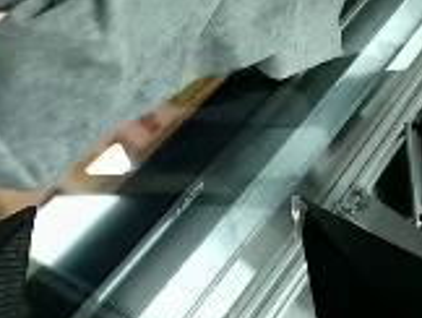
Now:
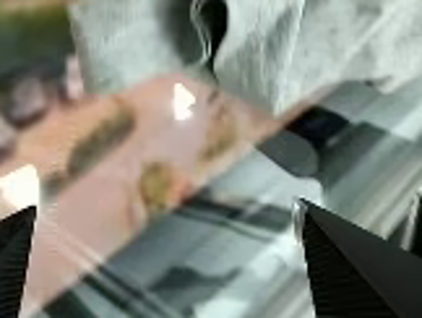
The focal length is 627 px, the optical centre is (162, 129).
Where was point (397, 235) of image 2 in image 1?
[403, 172]
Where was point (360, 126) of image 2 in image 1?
[291, 89]
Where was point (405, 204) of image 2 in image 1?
[394, 142]
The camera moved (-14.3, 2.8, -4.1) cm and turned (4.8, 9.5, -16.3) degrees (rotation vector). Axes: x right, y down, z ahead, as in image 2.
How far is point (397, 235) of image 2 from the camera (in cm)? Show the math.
In image 1: (403, 172)
Lens distortion: small
With the camera's turn undone = (403, 172) rotated by (-4.8, -9.5, 16.3) degrees = (266, 271)
Shift in x = 266 - 397 = -131 px
Pixels from centre = 266 - 162 = 104 px
Depth = (focal length × move right - pixels from centre × move ahead) / shift = (627 × (-14.3) - 104 × (-4.1)) / (-131) = (-8966.1 - (-426.4)) / (-131) = -8539.7 / (-131) = 65.2 cm
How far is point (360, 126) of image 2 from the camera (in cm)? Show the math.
In image 1: (291, 89)
Lens distortion: small
With the camera's turn undone = (291, 89) rotated by (-4.8, -9.5, 16.3) degrees = (185, 164)
Shift in x = 185 - 360 = -175 px
Pixels from centre = 185 - 162 = 23 px
Depth = (focal length × move right - pixels from centre × move ahead) / shift = (627 × (-14.3) - 23 × (-4.1)) / (-175) = (-8966.1 - (-94.3)) / (-175) = -8871.8 / (-175) = 50.7 cm
